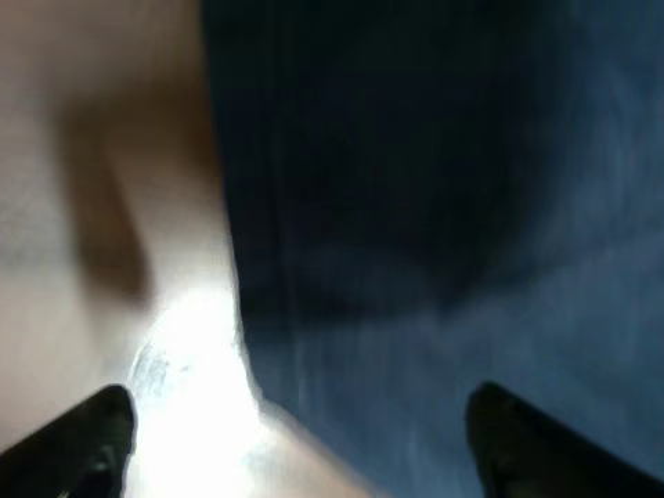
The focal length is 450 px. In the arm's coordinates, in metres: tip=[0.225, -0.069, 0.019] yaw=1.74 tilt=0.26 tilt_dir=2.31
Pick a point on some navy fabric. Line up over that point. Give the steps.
Navy fabric: at (482, 145)
Spot straight below the gripper: (274, 335)
Gap right in the image ≈ 0.055 m
Gap up in the image ≈ 0.051 m
Image right, in the arm's axes = (cos(yaw), sin(yaw)) = (cos(1.74), sin(1.74)) = (-0.168, 0.986)
Image up, in the arm's axes = (-sin(yaw), cos(yaw)) = (-0.986, -0.168)
Move = gap right × image right + gap up × image up = 0.055 × (-0.168, 0.986) + 0.051 × (-0.986, -0.168) = (-0.060, 0.046) m
New position = tip + move = (0.225, -0.069) + (-0.060, 0.046) = (0.165, -0.023) m
Distance to move = √((-0.060)² + 0.046²) = 0.076 m
Lined up before moving (within 0.02 m)? 0.076 ≥ 0.02, so no
